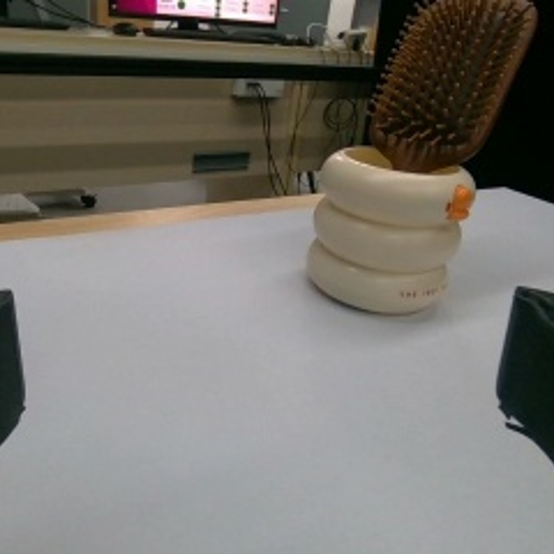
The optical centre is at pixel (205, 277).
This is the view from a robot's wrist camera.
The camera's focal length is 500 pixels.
x, y, z in centimetres of the hairbrush relative to the camera (x right, y down, z forward)? -> (17.2, -16.0, 33.1)
